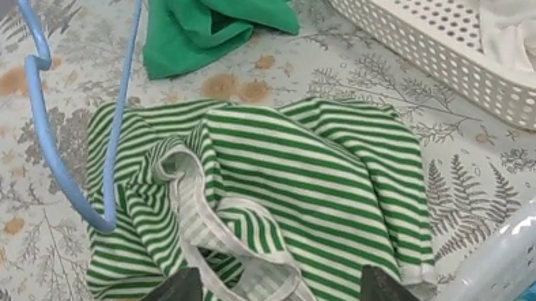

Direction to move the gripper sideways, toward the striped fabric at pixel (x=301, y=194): right.
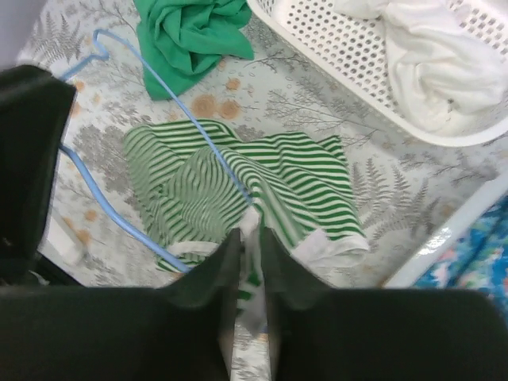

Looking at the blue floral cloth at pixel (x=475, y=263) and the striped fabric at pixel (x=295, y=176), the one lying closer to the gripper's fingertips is the striped fabric.
